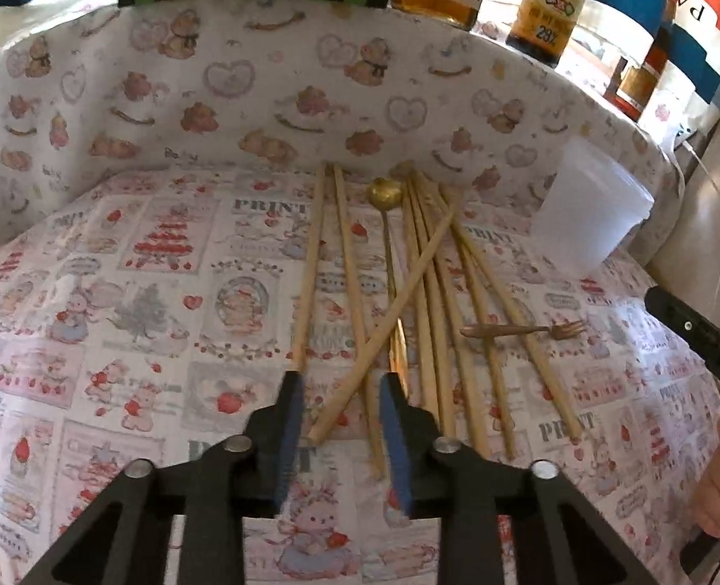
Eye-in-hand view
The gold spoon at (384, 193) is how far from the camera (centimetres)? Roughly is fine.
Its depth is about 25 cm.

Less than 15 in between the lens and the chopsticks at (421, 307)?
Yep

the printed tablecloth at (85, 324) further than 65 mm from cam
Yep

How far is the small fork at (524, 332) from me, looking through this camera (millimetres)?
The depth is 192 mm.

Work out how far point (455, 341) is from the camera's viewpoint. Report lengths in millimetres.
Estimated at 182 mm.

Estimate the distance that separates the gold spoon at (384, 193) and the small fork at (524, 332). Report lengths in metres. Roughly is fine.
I get 0.14 m.

